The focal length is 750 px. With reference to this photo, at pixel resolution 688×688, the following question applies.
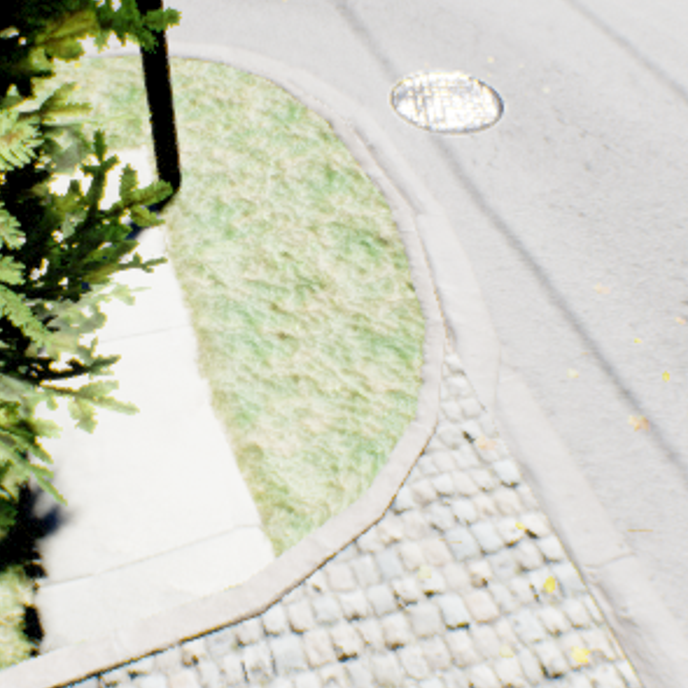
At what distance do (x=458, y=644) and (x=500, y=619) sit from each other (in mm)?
286

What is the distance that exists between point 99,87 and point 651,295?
220 inches

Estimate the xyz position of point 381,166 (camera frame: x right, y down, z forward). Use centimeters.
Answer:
(31, -169, 700)

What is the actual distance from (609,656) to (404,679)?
3.62 ft

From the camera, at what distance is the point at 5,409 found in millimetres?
2607

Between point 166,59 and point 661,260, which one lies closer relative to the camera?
point 166,59

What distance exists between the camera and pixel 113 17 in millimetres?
2380

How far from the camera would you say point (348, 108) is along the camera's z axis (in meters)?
7.55

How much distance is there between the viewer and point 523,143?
7.36 metres

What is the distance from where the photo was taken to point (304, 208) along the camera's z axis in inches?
252

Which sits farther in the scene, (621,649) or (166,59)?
(166,59)

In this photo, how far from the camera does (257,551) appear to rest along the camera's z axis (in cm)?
444

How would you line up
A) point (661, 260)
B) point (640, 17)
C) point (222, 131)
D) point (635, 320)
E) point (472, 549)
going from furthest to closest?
point (640, 17)
point (222, 131)
point (661, 260)
point (635, 320)
point (472, 549)

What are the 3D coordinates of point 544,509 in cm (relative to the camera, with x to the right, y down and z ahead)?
(117, 98, 488)

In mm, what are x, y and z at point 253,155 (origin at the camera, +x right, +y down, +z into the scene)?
(-879, -1795, 6828)

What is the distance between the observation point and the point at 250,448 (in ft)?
15.9

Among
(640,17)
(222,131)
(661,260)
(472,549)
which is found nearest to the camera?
(472,549)

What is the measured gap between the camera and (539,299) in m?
6.01

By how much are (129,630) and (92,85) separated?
223 inches

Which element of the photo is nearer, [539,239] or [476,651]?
[476,651]

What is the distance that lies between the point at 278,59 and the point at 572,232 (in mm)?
3780

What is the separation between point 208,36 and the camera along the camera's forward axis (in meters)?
8.37

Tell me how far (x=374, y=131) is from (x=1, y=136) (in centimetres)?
619
